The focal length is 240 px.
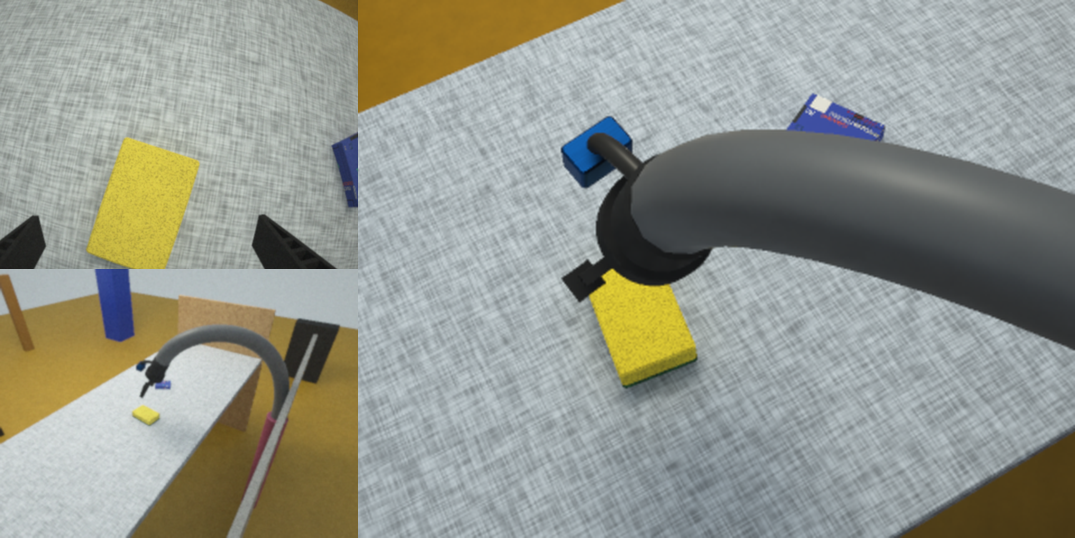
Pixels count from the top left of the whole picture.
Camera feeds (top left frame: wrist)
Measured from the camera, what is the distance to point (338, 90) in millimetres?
285

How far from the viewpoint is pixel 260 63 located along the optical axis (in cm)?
27.5

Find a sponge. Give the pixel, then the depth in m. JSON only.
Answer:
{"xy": [142, 207], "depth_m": 0.191}

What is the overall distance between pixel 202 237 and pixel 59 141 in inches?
6.79

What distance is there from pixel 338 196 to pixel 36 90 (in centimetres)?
37.9

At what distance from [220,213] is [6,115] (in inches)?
10.07

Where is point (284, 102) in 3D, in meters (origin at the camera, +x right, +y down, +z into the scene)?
(0.125, -0.039, 0.267)

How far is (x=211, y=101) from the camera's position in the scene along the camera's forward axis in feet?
0.835

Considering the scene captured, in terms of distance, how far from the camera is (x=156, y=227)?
0.188 m

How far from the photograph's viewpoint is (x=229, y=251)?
218 mm

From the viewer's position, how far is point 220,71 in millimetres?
265

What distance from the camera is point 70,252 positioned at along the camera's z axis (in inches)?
7.83

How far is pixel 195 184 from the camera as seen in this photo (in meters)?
0.231

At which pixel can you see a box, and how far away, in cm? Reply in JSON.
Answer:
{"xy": [357, 168], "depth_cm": 23.8}

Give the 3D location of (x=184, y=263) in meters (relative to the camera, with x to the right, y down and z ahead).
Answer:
(0.008, 0.124, 0.210)
